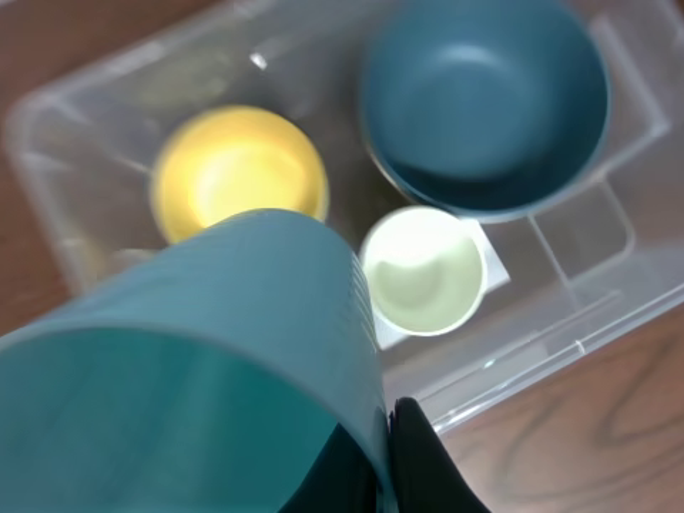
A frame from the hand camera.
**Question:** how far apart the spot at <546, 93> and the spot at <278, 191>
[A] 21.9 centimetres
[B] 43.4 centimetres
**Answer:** A

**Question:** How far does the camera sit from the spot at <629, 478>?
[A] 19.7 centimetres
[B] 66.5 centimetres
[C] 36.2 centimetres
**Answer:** C

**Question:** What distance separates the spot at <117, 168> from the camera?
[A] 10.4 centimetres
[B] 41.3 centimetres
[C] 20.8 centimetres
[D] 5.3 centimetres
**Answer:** B

